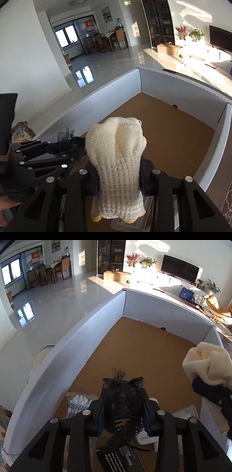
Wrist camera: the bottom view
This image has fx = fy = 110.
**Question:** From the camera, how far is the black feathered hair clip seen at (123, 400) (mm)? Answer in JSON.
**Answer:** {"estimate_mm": 95}

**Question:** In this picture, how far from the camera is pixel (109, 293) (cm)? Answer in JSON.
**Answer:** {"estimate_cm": 193.9}

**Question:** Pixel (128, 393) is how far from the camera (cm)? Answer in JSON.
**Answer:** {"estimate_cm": 9.9}

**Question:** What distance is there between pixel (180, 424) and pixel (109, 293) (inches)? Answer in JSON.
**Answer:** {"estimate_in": 90.5}

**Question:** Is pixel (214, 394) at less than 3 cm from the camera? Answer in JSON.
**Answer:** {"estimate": false}

